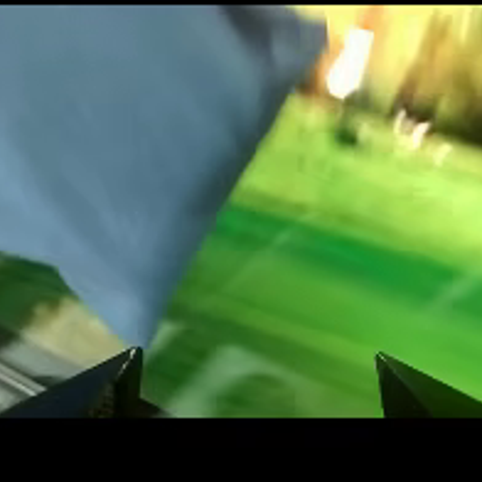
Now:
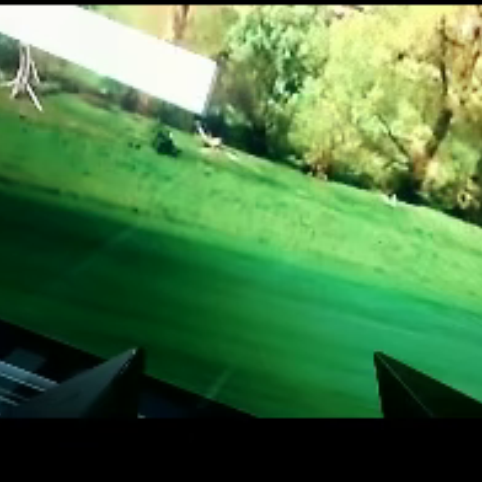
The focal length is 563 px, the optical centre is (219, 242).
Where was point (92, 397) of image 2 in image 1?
on the gripper
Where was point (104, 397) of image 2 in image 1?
on the gripper
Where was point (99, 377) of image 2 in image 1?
on the gripper
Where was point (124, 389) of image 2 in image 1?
on the gripper
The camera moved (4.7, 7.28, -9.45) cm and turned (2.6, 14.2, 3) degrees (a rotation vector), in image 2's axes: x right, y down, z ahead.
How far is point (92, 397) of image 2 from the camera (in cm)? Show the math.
Same point in image 1: it moves with the camera, so can't triangulate
Depth by eye ≈ 15.0 cm
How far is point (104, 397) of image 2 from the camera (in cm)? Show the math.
Same point in image 1: it moves with the camera, so can't triangulate
Depth by eye ≈ 15.8 cm
